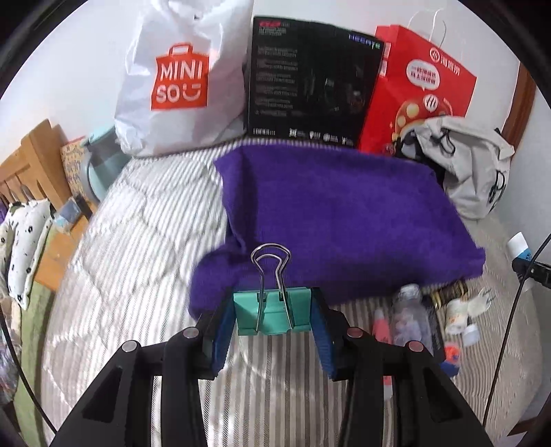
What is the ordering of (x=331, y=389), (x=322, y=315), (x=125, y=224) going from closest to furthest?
(x=322, y=315)
(x=331, y=389)
(x=125, y=224)

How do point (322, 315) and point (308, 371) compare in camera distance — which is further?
point (308, 371)

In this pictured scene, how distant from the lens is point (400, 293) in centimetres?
17.2

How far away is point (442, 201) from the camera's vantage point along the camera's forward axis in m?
0.26

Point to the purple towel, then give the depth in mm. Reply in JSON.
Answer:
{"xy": [344, 220], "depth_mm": 245}

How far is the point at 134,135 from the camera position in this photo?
27.2 cm

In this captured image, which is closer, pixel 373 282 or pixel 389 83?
pixel 373 282

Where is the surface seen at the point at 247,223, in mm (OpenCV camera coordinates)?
(-26, -16, 219)

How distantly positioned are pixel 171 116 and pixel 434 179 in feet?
1.46

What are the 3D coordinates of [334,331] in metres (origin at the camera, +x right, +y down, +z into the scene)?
(0.024, 0.036, 0.074)

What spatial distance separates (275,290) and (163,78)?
12.31 inches

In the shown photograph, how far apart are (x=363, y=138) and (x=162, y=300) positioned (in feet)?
1.35

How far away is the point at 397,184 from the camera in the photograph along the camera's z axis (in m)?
0.30

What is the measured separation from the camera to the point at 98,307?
0.16 metres

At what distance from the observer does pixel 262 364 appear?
0.15 m

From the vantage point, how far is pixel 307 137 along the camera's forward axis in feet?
1.18

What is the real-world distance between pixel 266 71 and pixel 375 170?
24.0 cm

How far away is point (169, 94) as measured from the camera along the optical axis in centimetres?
22.0

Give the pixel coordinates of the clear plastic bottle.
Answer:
[412, 322]
